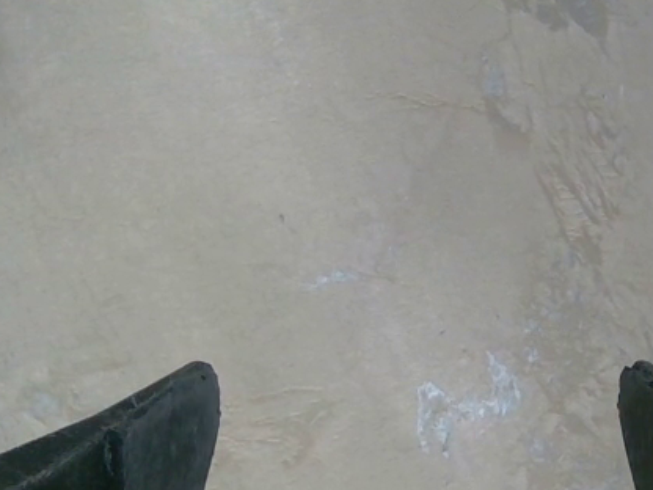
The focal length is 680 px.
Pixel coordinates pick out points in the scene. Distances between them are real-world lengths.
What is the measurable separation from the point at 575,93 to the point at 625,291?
111 millimetres

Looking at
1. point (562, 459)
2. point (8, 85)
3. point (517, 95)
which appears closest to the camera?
point (8, 85)

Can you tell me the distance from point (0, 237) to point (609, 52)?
31.4cm

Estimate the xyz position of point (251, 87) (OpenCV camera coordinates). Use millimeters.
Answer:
(-32, -70, 321)

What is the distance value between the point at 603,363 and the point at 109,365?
24.1 cm

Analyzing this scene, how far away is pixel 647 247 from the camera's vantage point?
14.16 inches

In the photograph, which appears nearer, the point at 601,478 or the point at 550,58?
the point at 601,478

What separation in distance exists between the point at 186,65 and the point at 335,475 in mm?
193

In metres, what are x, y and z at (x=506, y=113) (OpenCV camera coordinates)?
(0.093, -0.068, 0.350)

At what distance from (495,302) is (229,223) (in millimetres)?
133

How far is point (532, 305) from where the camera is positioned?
0.338 metres

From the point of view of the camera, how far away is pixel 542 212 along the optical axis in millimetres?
347

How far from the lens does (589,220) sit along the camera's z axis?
35.3 cm

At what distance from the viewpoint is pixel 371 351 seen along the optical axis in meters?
0.315

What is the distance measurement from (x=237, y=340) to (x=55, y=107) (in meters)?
0.120

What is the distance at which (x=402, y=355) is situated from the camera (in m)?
0.319

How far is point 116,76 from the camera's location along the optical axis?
30.9 centimetres

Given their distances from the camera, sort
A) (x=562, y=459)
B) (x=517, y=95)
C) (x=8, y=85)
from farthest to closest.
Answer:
(x=517, y=95)
(x=562, y=459)
(x=8, y=85)

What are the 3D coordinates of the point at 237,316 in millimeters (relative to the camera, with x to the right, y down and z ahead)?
(-38, 32, 305)

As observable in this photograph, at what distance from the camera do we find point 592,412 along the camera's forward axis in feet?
1.108

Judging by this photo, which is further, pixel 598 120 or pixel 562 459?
pixel 598 120

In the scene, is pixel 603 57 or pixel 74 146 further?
pixel 603 57

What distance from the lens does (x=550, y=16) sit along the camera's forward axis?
1.198 feet
